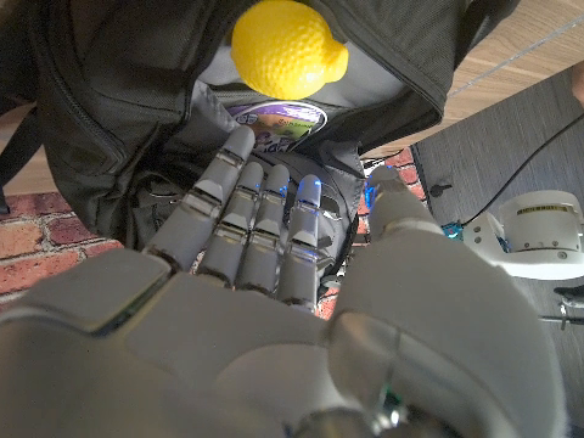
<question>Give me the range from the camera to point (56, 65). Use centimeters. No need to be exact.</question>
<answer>About 17 centimeters.</answer>
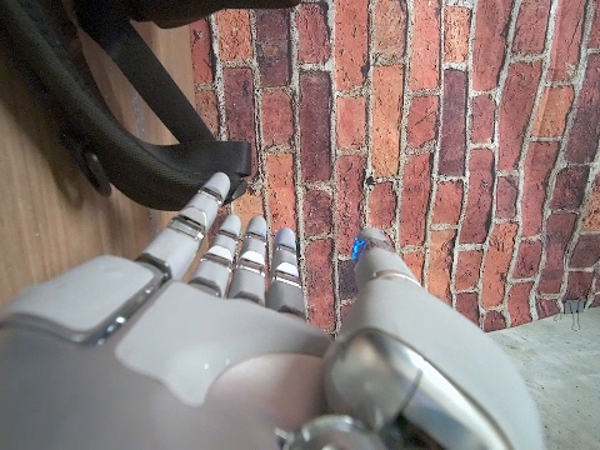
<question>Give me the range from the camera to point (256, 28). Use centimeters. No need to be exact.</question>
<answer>About 48 centimeters.</answer>
